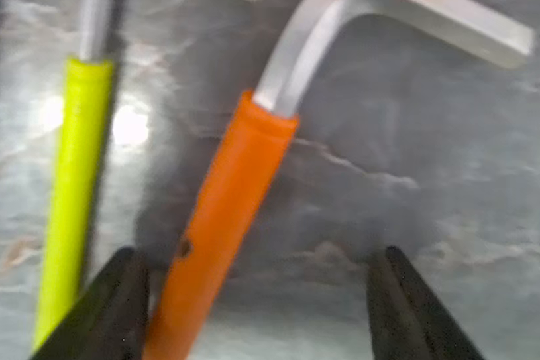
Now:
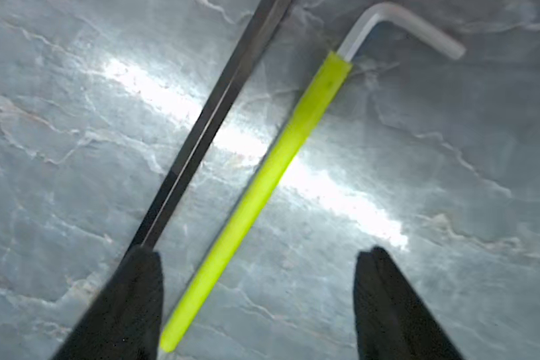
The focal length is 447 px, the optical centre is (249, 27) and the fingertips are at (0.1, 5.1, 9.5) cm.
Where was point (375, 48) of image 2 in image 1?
[149, 28]
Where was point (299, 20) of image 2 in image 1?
[24, 20]
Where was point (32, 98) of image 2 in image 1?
out of view
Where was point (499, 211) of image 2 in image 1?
[406, 213]
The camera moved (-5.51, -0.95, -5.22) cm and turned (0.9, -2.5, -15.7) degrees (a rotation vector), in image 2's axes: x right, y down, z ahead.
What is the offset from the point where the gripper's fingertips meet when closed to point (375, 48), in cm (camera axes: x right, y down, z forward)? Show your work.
In image 1: (149, 28)
Lens distortion: small
With the camera's turn undone = (149, 28) rotated by (-0.9, 2.5, 15.7) degrees = (172, 11)
Shift in x = 172 - 375 = -203 px
Pixels from centre = 172 - 249 = -77 px
Depth = (focal length * move right - pixels from centre * move ahead) / shift = (447 * (-5.51) - (-77) * (-5.22)) / (-203) = (-2462.97 - 401.94) / (-203) = -2864.91 / (-203) = 14.1 cm
Right of the camera = (x - centre x) * depth / focal length = (375 - 249) * 14.1 / 447 = 4.0 cm
Down from the camera = (y - centre y) * depth / focal length = (48 - 27) * 14.1 / 447 = 0.7 cm
Offset = (right, down, depth) - fingertips = (4.0, 0.7, 14.1) - (0.1, 5.1, 9.5) = (3.9, -4.4, 4.6) cm
Between the fingers? no
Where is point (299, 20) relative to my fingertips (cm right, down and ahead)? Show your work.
In image 1: (24, 20)
Lens distortion: small
With the camera's turn undone = (24, 20) rotated by (-0.9, 2.5, 15.7) degrees = (57, -30)
Shift in x = 57 - 299 = -242 px
Pixels from centre = 57 - 249 = -192 px
Depth = (focal length * move right - pixels from centre * move ahead) / shift = (447 * (-5.51) - (-192) * (-5.22)) / (-242) = (-2462.97 - 1002.24) / (-242) = -3465.21 / (-242) = 14.3 cm
Right of the camera = (x - centre x) * depth / focal length = (299 - 249) * 14.3 / 447 = 1.6 cm
Down from the camera = (y - centre y) * depth / focal length = (20 - 27) * 14.3 / 447 = -0.2 cm
Offset = (right, down, depth) - fingertips = (1.6, -0.2, 14.3) - (0.1, 5.1, 9.5) = (1.5, -5.3, 4.8) cm
Between the fingers? no
